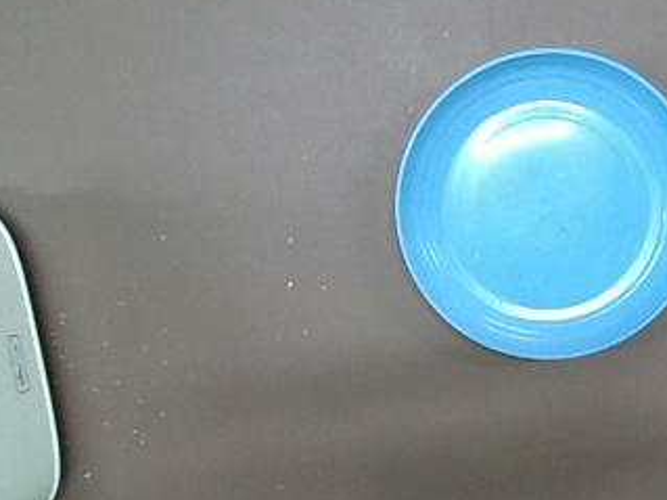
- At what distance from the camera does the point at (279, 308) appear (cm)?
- Approximately 56.1 cm.
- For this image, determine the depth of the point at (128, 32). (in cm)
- Approximately 55.9 cm.
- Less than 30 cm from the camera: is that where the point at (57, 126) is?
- No.
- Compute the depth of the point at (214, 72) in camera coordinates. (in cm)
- Approximately 55.3 cm.
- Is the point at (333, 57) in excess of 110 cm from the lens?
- No.
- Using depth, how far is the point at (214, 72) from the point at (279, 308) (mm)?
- Approximately 161 mm.
